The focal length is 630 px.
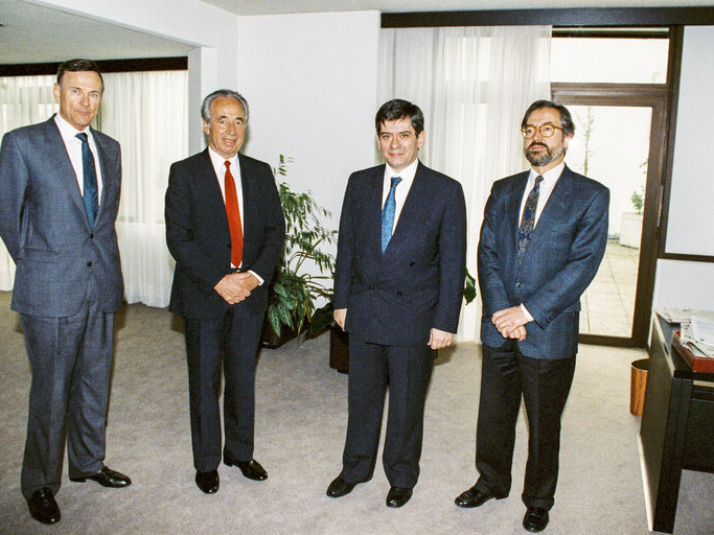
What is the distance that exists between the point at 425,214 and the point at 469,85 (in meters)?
3.11

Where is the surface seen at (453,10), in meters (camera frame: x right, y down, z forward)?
(0.80, -2.14, 5.23)

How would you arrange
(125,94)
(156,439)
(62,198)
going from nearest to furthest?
(62,198)
(156,439)
(125,94)

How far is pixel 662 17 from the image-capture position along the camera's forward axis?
4.89 meters

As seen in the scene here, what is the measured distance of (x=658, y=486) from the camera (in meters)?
2.63

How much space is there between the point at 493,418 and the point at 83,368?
5.88 ft

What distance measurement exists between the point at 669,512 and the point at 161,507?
2161mm

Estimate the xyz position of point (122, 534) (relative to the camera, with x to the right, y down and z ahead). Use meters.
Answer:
(-0.94, 1.08, 2.51)

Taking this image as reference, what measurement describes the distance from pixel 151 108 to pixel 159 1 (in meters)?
1.80

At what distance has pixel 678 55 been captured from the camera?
4.95 m

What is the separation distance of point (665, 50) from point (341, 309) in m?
4.04

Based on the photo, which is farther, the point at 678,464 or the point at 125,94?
the point at 125,94

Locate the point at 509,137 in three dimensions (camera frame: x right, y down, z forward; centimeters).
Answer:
(128, -109, 524)

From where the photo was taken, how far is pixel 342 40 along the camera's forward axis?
17.7ft

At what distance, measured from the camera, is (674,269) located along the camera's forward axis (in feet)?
16.9

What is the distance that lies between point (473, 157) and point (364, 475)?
3288 mm

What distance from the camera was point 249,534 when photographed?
254cm

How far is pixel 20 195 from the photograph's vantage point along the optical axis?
8.01 feet

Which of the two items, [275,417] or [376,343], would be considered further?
[275,417]

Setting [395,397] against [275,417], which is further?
[275,417]

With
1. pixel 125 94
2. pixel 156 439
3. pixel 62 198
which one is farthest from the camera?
pixel 125 94

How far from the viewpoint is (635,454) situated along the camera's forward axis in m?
3.44

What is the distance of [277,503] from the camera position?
110 inches
